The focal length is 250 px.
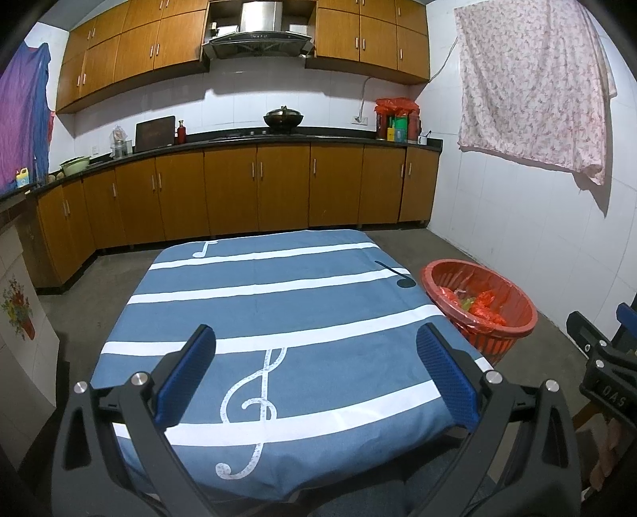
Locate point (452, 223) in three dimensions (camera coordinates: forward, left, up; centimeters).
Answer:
(185.4, -115.6, 31.2)

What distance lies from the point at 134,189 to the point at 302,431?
75.74 inches

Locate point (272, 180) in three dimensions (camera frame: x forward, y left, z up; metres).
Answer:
(1.665, 0.323, 0.568)

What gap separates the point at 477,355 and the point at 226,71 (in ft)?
8.102

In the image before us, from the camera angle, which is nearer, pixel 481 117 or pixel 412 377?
pixel 412 377

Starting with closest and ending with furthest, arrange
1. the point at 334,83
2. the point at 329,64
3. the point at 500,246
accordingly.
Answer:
1. the point at 500,246
2. the point at 329,64
3. the point at 334,83

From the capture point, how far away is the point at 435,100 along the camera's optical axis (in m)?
1.700

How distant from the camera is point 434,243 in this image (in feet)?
6.220

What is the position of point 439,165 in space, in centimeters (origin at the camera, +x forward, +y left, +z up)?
(187.7, -109.8, 85.1)

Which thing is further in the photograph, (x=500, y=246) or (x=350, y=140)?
(x=350, y=140)

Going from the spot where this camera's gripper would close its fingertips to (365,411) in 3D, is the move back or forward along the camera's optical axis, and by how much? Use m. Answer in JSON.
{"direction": "forward", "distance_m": 0.091}

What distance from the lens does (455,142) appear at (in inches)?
63.75

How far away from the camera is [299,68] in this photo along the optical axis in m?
1.735

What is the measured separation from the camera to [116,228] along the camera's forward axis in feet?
4.797

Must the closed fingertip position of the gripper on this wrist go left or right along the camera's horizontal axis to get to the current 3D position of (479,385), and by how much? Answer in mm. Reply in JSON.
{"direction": "right", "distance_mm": 56}

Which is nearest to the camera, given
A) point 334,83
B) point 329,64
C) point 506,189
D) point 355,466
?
point 355,466

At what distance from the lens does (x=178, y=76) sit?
1455 mm

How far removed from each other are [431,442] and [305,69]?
8.253ft

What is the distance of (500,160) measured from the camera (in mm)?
1226

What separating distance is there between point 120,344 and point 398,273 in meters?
0.518

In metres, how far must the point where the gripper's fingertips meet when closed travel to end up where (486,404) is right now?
0.095

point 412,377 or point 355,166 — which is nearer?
point 412,377

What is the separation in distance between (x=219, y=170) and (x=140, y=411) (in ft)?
5.735

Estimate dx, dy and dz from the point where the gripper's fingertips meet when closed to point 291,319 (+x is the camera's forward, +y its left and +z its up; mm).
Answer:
(228, 39, -54)

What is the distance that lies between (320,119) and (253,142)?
0.851 meters

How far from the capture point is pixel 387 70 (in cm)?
163.3

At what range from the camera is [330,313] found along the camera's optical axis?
37.4 cm
